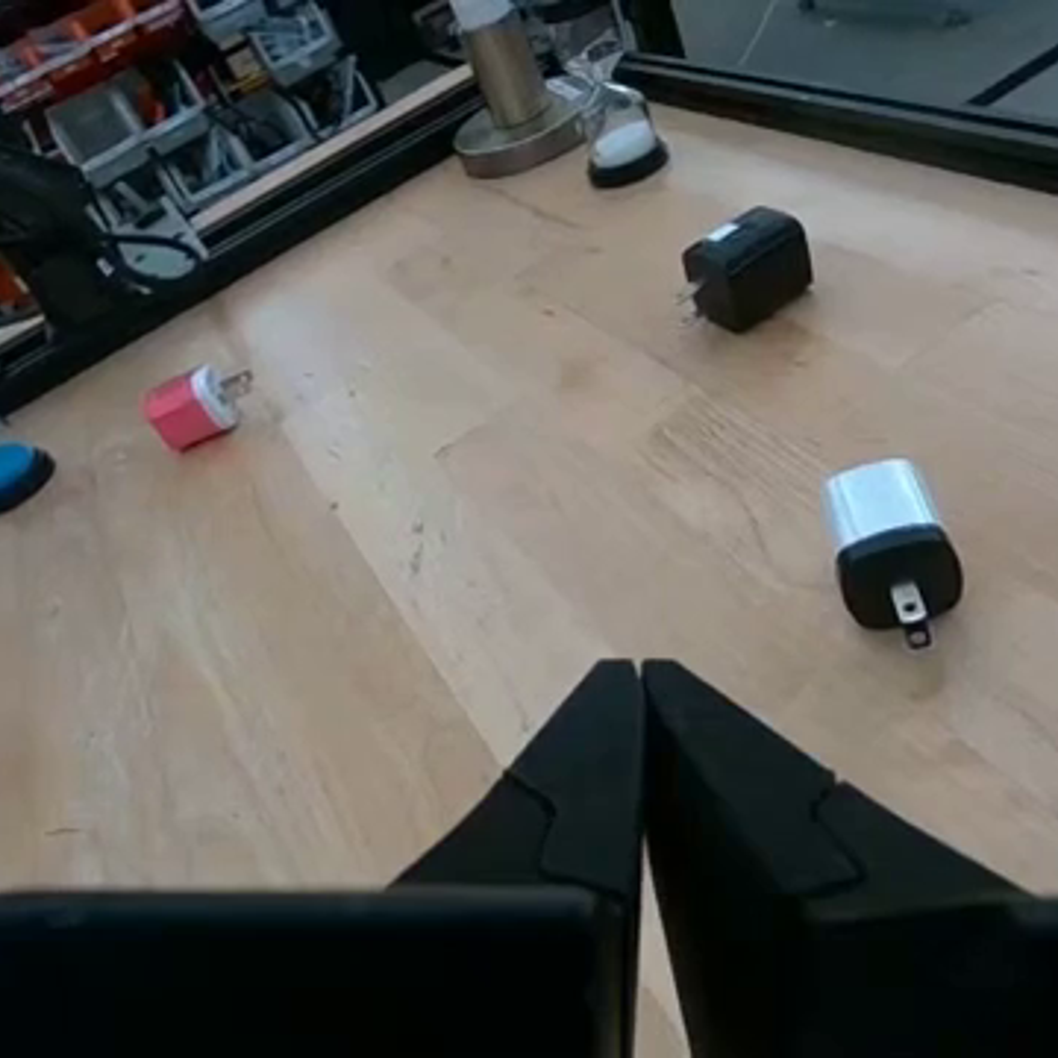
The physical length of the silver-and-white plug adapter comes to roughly 5 centimeters.
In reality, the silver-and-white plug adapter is 3 centimeters wide.
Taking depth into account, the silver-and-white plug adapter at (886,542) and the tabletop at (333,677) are 18 centimeters apart.
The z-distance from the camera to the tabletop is 32 centimeters.
